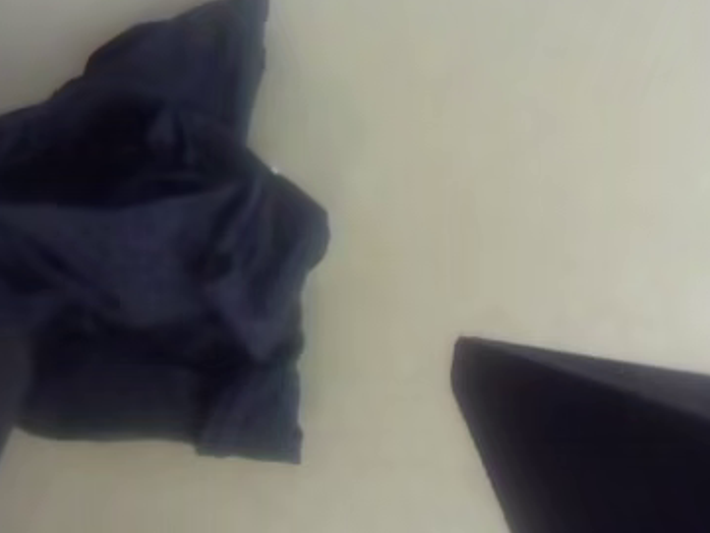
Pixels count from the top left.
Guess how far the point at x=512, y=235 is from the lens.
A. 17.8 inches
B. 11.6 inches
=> B.
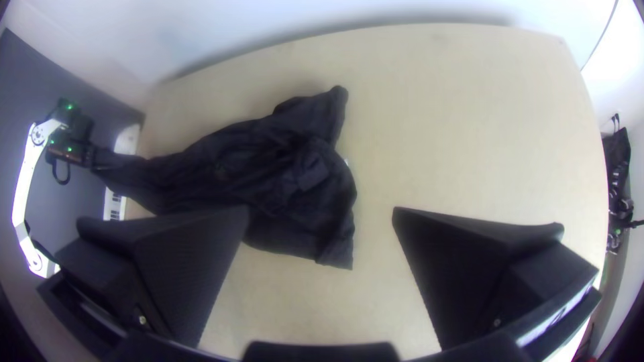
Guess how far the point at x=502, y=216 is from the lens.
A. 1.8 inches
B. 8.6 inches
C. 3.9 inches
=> B.
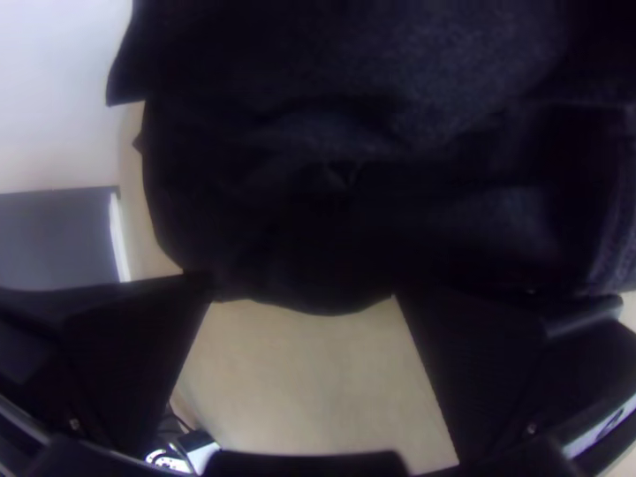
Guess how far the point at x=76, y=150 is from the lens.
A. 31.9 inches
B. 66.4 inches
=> A.
